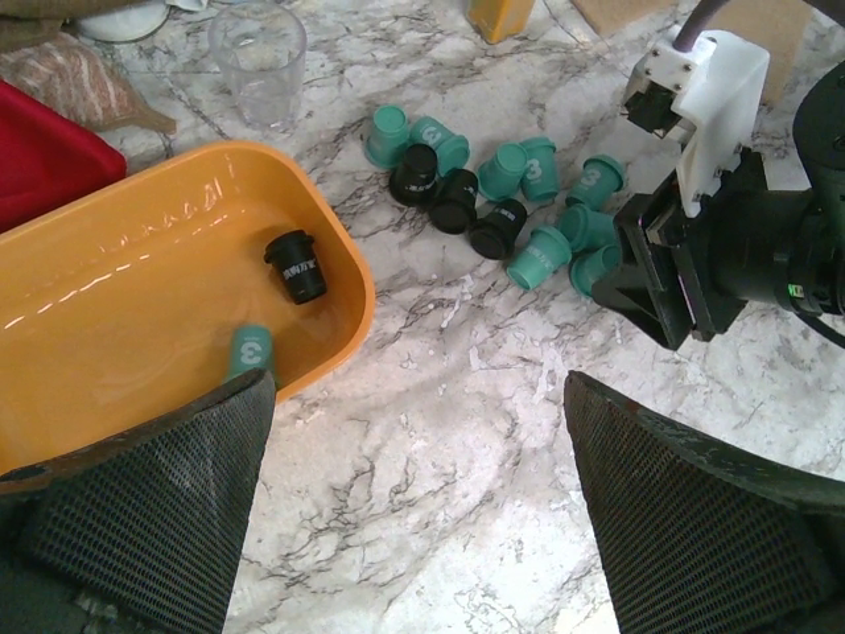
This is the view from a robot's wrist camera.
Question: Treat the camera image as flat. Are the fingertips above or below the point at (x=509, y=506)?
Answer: above

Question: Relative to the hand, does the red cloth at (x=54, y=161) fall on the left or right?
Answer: left

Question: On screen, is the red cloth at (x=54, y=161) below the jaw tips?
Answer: no

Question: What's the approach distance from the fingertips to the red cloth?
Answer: 21.6 cm

